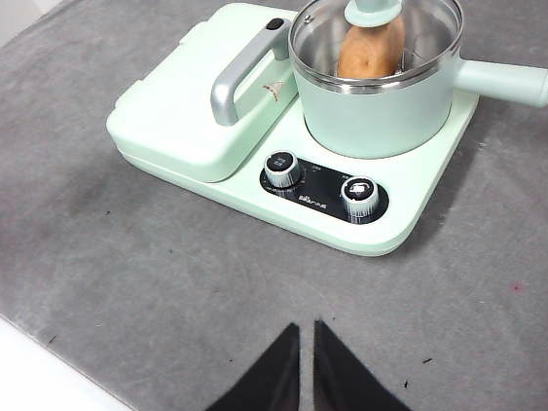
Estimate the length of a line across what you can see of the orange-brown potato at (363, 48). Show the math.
Actual size ≈ 6.0 cm
Edge pixels: (341, 50), (403, 45)
Apparent size = √((403 - 341)² + (50 - 45)²) = 62 px
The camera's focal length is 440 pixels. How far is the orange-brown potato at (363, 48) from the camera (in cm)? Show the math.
Distance = focal length × actual size / apparent size = 440 × 6.0 / 62 = 42.6 cm
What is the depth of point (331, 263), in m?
0.437
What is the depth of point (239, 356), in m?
0.400
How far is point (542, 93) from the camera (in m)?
0.362
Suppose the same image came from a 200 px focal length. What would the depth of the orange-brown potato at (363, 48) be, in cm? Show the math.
Distance = focal length × actual size / apparent size = 200 × 6.0 / 62 = 19.4 cm
